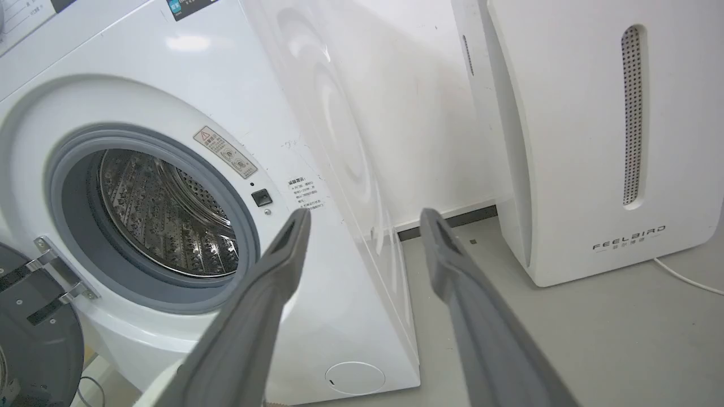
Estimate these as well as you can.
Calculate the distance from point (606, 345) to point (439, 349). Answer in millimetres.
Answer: 311
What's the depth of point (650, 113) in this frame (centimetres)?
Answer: 42
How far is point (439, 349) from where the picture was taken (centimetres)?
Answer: 61
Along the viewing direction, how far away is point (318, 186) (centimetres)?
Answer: 35
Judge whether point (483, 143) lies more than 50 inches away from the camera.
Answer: No
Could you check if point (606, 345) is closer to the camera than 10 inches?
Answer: No
